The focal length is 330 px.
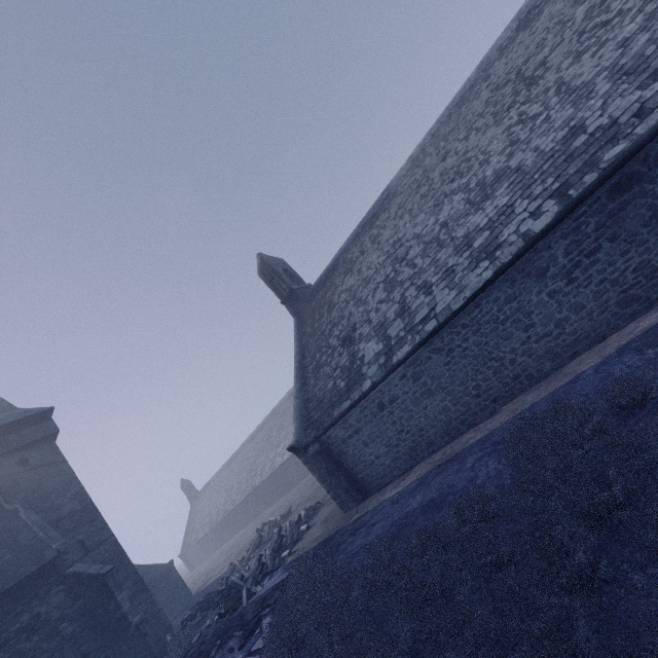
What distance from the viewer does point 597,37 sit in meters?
8.55

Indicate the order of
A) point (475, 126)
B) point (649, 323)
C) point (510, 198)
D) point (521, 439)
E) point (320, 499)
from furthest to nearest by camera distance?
point (320, 499)
point (475, 126)
point (510, 198)
point (649, 323)
point (521, 439)

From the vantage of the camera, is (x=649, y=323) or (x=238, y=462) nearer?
(x=649, y=323)

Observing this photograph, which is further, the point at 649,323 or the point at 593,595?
the point at 649,323

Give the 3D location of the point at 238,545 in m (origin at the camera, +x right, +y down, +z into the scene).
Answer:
(-8.95, 21.30, 32.38)

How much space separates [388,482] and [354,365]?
428cm

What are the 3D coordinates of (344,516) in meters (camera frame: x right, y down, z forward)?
(0.59, 7.00, 12.27)

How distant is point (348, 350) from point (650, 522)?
401 inches

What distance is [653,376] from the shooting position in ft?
16.0

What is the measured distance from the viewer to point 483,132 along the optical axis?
1109 cm

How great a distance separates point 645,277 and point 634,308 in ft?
2.35

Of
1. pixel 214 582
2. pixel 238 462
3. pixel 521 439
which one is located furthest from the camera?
pixel 238 462

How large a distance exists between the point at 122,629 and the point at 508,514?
61.1 ft

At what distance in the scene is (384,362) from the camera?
10.9 meters

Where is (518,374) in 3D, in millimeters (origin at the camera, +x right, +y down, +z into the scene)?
(5112, 1233, 8867)

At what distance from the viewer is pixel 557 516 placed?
408 centimetres

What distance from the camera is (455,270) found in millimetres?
9648

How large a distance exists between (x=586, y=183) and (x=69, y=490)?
2720 centimetres

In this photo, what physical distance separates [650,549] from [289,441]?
37177 mm

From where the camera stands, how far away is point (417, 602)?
15.4 ft

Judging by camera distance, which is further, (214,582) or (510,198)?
(214,582)

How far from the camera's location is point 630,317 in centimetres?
747

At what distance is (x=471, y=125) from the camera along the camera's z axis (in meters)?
11.9
